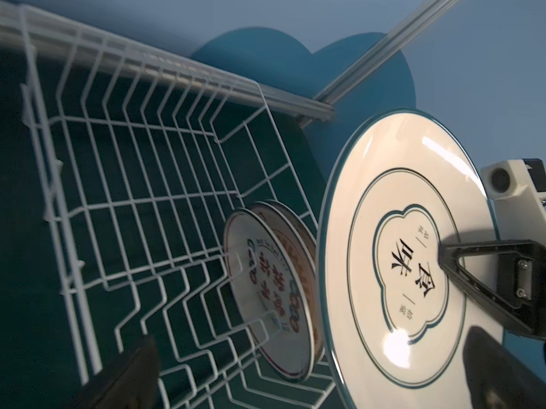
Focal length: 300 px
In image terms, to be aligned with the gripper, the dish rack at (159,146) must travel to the right.
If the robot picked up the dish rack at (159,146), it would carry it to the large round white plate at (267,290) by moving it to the right in the frame.
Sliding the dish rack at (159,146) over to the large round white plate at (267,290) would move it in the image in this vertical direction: down.
